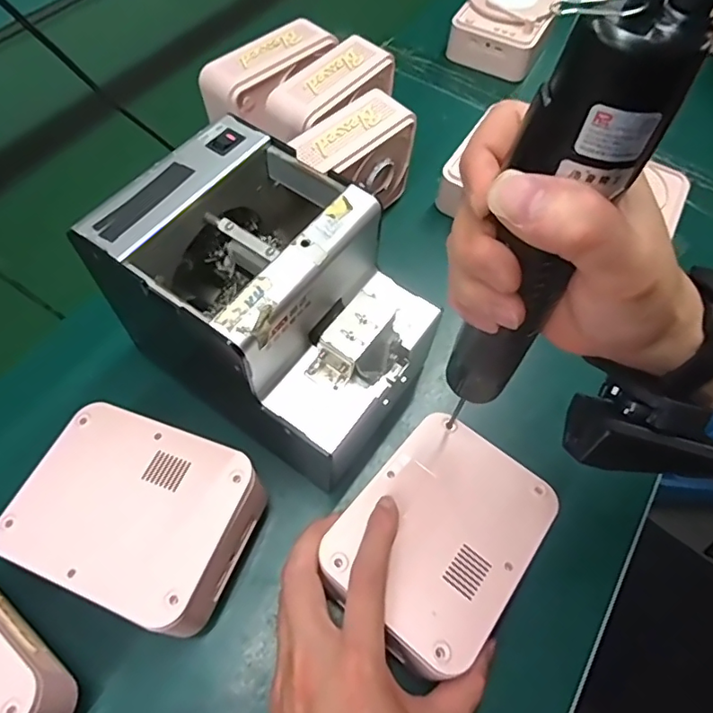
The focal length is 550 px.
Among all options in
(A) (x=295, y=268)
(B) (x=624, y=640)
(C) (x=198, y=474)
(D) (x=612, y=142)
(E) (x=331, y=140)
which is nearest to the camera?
(D) (x=612, y=142)

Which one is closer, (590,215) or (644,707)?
(590,215)

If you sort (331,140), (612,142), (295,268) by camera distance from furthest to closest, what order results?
(331,140), (295,268), (612,142)

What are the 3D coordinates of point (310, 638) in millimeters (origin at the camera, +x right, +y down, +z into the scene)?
(-23, 139, 278)

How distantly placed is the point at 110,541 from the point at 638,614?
406mm

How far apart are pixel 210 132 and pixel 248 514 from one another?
9.17 inches

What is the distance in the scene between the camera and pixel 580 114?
0.515 ft

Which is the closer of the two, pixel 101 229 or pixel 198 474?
pixel 101 229

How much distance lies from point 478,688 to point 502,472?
11.5 cm

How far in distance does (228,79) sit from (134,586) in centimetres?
37.4

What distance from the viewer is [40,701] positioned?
10.95 inches

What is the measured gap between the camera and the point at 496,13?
57.6cm

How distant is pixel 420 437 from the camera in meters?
0.352

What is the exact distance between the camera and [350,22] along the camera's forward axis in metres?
0.898

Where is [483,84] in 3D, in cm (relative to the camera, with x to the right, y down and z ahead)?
(14.2, -30.6, 59.3)

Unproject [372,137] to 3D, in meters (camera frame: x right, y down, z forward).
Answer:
(0.012, -0.171, 0.416)

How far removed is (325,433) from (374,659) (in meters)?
0.115

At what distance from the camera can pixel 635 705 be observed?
1.388 ft

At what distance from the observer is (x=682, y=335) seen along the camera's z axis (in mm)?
224

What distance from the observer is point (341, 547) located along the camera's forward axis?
1.011 ft

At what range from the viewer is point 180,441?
33.6 cm

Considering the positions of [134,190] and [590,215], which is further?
[134,190]

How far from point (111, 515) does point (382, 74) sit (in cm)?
40.1
